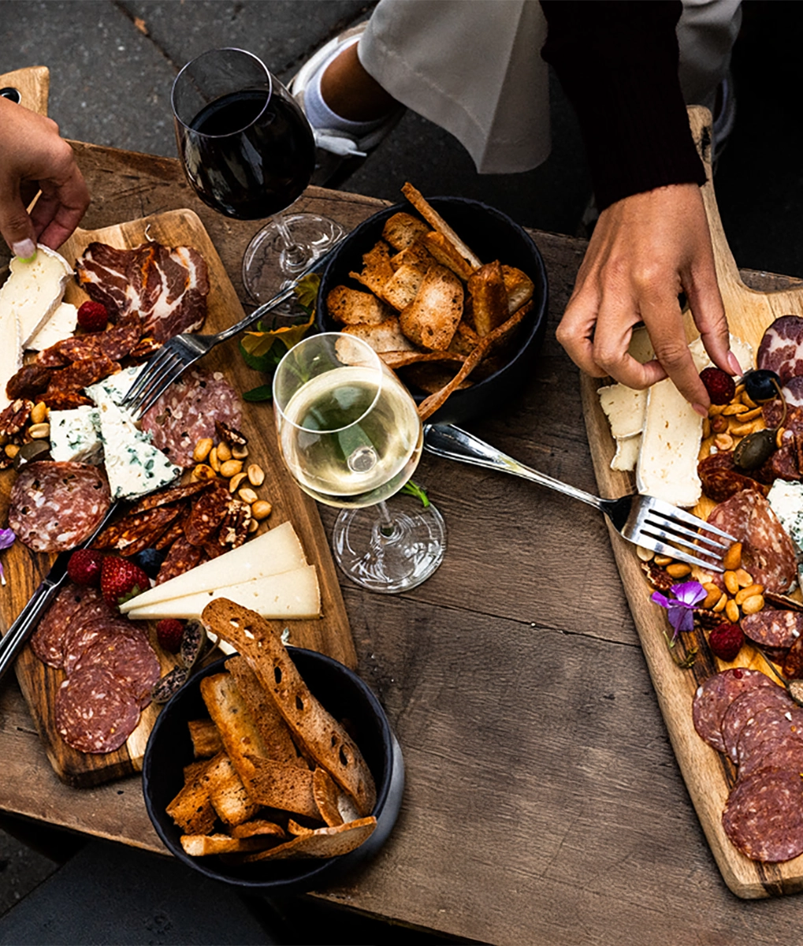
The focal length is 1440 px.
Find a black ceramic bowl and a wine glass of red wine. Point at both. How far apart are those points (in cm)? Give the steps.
Black ceramic bowl: pixel (340, 705), depth ≈ 86.5 cm
Wine glass of red wine: pixel (250, 161), depth ≈ 88.3 cm
Offset in the image plane ≈ 33.5 cm
Depth offset = 88.3 - 86.5 = 1.8 cm
Distance = sqrt(offset in the image plane^2 + depth offset^2) = sqrt(33.5^2 + 1.8^2) = 33.5 cm
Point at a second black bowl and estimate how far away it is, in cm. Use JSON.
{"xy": [487, 247], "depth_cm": 96.7}
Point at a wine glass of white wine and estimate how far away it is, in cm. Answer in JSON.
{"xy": [358, 459], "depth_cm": 79.4}
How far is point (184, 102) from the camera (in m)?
0.901
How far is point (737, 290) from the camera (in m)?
0.955
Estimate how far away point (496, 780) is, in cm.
88.8
